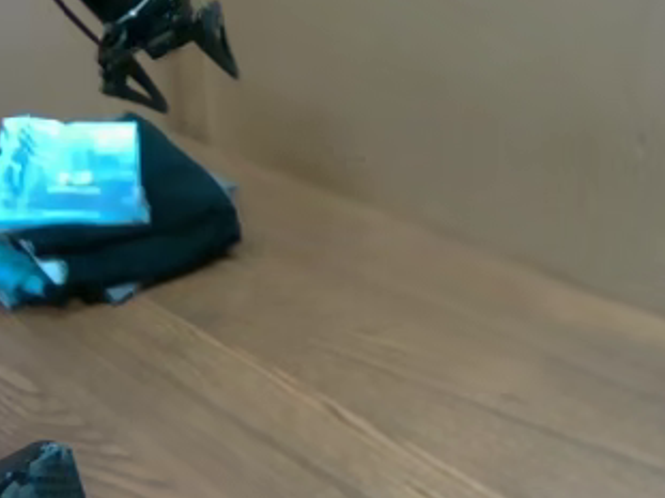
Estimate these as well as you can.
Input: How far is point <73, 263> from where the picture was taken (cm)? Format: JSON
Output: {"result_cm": 80.3}
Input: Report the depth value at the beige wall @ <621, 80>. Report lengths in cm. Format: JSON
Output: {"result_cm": 77.2}
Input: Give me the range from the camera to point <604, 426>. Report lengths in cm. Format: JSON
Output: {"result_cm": 67.2}
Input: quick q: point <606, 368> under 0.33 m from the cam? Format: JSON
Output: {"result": false}
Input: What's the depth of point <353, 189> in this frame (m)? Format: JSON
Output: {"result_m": 1.087}
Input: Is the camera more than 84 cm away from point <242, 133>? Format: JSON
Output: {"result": true}
